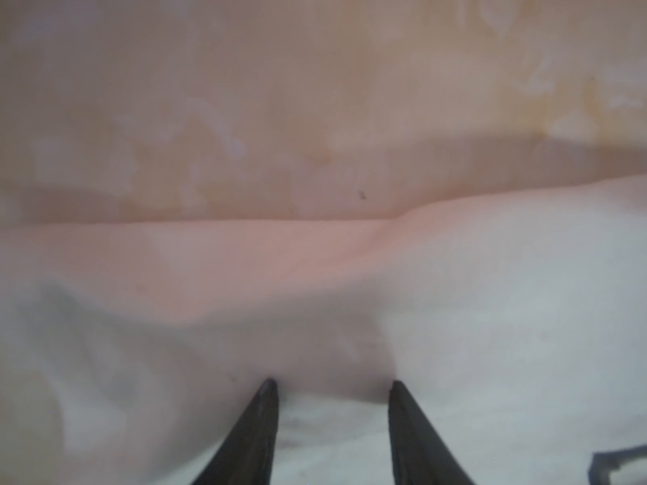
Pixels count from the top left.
Input: How far does the camera sit from the surface at (474, 197)?
Output: 0.083 m.
Input: Report the depth value at the surface at (71, 26).
Output: 0.068 m.
Input: Let me know whether the surface at (254, 407) is farther from the camera than 0.04 m.
Output: Yes.
Input: What's the camera's distance to the surface at (633, 145)?
Output: 0.082 m.
Input: Find the distance between the surface at (18, 129) and the camera.
Output: 0.072 m.
Input: Depth estimate for the surface at (464, 175), please.
Output: 0.082 m.
Input: Would you say the surface at (161, 229) lies more than 0.03 m from where the camera is?
Output: Yes.
